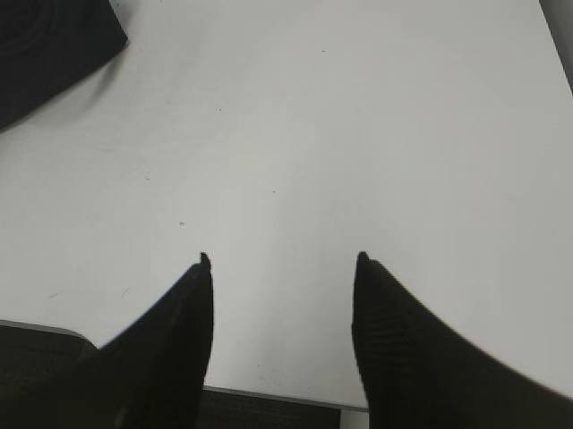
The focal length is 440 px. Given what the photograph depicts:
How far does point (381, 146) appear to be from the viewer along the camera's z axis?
43.9 cm

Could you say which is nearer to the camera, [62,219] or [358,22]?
[62,219]

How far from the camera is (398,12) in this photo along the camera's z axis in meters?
0.567

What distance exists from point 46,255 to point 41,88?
17.1 centimetres

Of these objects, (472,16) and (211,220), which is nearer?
(211,220)

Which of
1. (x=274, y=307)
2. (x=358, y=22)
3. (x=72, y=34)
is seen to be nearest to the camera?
(x=274, y=307)

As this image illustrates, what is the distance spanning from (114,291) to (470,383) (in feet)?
1.055

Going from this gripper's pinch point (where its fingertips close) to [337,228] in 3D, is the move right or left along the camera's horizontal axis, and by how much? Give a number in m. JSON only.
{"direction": "right", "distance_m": 0.044}

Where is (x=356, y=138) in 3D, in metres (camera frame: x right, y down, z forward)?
(0.069, -0.061, 0.443)

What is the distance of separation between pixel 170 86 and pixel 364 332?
416 mm

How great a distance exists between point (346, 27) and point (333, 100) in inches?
5.18

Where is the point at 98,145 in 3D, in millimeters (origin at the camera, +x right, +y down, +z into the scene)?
(-181, -50, 419)

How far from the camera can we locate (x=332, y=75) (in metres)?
0.494

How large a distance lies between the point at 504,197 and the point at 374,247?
0.139m

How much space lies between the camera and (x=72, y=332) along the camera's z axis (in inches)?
12.72

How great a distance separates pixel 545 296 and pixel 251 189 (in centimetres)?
26.1

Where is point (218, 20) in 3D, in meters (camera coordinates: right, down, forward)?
(-0.086, -0.218, 0.538)

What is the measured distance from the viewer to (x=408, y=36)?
541 millimetres

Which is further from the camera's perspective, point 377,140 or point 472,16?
point 472,16

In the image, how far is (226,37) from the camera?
1.708 ft

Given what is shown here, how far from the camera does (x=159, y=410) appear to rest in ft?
0.242

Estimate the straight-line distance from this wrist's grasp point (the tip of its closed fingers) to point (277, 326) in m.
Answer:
0.225

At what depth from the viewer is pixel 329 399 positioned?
12.14 inches

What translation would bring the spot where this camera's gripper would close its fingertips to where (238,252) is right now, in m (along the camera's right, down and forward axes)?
(-0.040, 0.020, 0.244)

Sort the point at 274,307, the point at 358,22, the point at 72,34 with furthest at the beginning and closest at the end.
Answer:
the point at 358,22 > the point at 72,34 > the point at 274,307

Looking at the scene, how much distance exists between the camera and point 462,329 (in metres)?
0.341

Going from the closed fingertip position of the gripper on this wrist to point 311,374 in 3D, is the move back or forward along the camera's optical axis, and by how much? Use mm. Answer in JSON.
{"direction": "forward", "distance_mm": 196}
